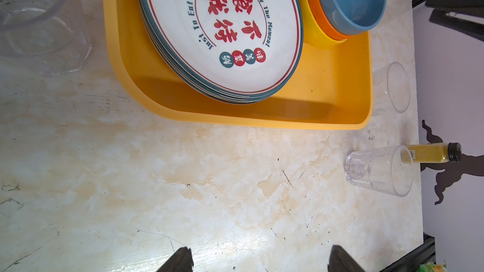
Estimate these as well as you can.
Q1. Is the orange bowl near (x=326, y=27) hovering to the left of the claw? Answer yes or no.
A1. no

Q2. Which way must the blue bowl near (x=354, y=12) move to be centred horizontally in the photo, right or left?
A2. left

